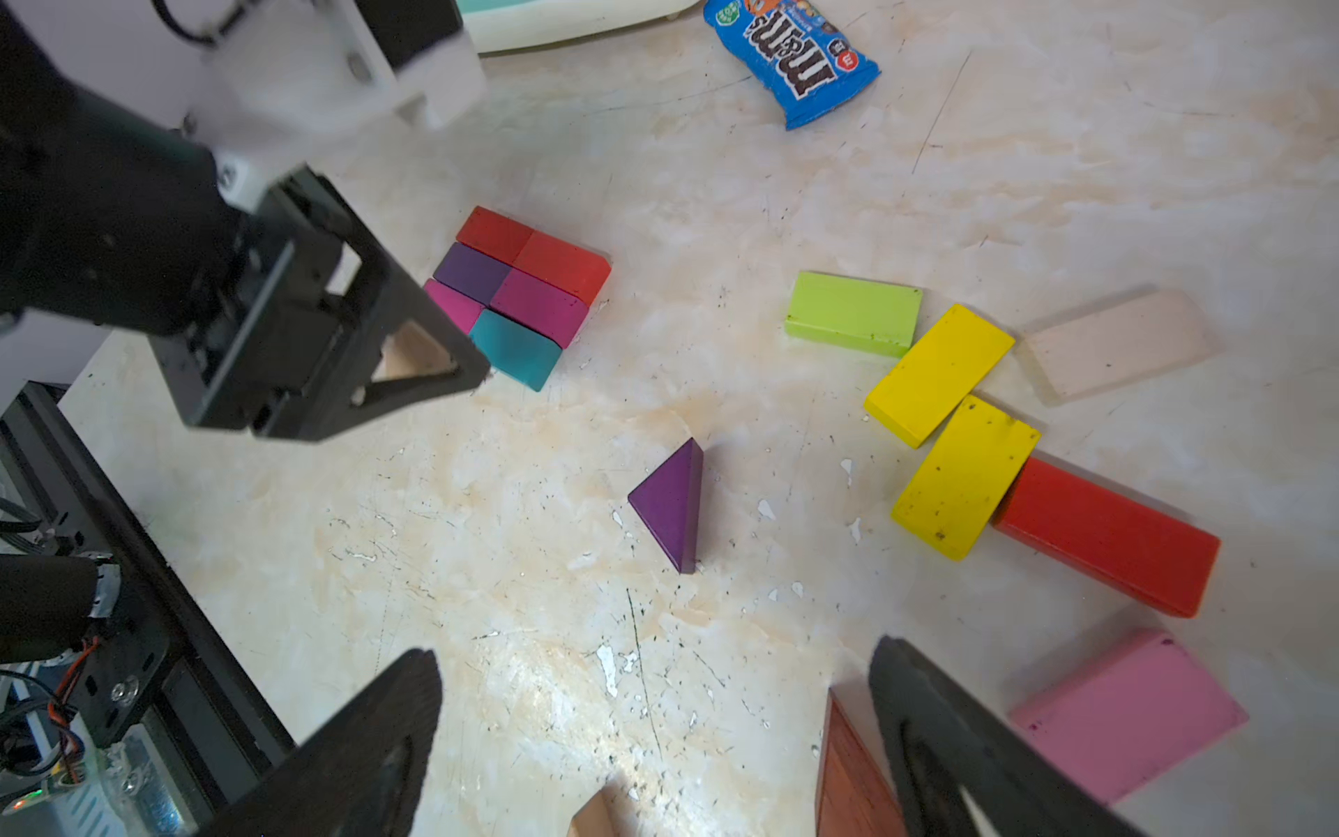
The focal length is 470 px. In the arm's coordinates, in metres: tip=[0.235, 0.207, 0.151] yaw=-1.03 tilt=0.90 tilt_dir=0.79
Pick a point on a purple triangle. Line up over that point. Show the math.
Purple triangle: pixel (670, 508)
Going straight down, the gripper lands at: (743, 642)
Error right in the picture ≈ -0.026 m
Error up in the picture ≈ 0.053 m
Picture right, in the arm's axes = (cos(yaw), sin(yaw)) = (cos(-1.03), sin(-1.03)) = (0.515, -0.857)
Picture up, in the arm's axes = (-sin(yaw), cos(yaw)) = (0.857, 0.515)
Move = error right × picture right + error up × picture up = -0.026 × (0.515, -0.857) + 0.053 × (0.857, 0.515) = (0.032, 0.050) m
Target = tip + move = (0.235, 0.207) + (0.032, 0.050) = (0.267, 0.257) m
Distance to move = √(0.032² + 0.050²) = 0.059 m
Already lined up (within 0.02 m)? 0.059 ≥ 0.02, so no
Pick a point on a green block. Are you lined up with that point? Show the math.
Green block: pixel (853, 312)
Going straight down, the gripper lands at: (743, 642)
Error right in the picture ≈ 0.067 m
Error up in the picture ≈ 0.141 m
Picture right, in the arm's axes = (cos(yaw), sin(yaw)) = (cos(-1.03), sin(-1.03)) = (0.515, -0.857)
Picture up, in the arm's axes = (-sin(yaw), cos(yaw)) = (0.857, 0.515)
Move = error right × picture right + error up × picture up = 0.067 × (0.515, -0.857) + 0.141 × (0.857, 0.515) = (0.155, 0.015) m
Target = tip + move = (0.235, 0.207) + (0.155, 0.015) = (0.390, 0.222) m
Distance to move = √(0.155² + 0.015²) = 0.156 m
Lined up (within 0.02 m)? 0.156 ≥ 0.02, so no
